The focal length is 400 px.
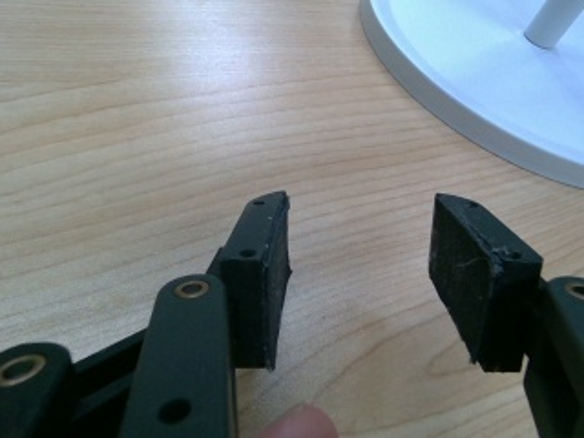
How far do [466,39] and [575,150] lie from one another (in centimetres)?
8.4

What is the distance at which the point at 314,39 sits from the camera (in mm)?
194

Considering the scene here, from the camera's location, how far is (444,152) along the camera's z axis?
0.164 meters

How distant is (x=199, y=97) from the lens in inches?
6.14

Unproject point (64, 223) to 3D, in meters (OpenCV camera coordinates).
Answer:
(-0.064, 0.001, 0.118)

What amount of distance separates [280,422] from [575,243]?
0.132 metres

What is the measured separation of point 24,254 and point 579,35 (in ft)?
1.021

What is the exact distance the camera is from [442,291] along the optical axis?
0.092 m

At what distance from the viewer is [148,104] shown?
14.9cm

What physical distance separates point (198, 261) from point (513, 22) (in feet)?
0.772

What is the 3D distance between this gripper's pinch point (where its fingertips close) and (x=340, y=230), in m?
0.020

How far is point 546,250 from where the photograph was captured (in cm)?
14.3

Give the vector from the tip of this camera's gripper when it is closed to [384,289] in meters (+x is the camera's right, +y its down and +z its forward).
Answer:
(0.011, 0.014, 0.010)

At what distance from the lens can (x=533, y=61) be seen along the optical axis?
0.206 metres

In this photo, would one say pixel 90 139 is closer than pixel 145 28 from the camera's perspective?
Yes

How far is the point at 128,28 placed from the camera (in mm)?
172

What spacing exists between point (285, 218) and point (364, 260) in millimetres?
41

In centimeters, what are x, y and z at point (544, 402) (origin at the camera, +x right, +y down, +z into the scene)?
(4.3, 3.1, 6.4)

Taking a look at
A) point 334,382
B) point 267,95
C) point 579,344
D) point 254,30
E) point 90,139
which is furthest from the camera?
point 254,30

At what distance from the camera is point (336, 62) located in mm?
185

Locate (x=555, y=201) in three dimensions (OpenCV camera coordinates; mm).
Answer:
(112, -7, 159)

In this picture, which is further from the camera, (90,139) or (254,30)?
(254,30)

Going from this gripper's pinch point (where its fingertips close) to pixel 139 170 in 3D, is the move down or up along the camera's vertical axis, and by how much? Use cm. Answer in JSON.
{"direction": "up", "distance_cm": 2.3}

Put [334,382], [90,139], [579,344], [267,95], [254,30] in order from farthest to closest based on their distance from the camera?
[254,30]
[267,95]
[90,139]
[334,382]
[579,344]

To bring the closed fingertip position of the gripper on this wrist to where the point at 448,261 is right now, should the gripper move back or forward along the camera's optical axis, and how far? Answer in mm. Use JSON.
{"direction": "back", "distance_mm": 24}

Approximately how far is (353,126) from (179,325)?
122 mm

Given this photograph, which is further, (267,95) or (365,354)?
(267,95)
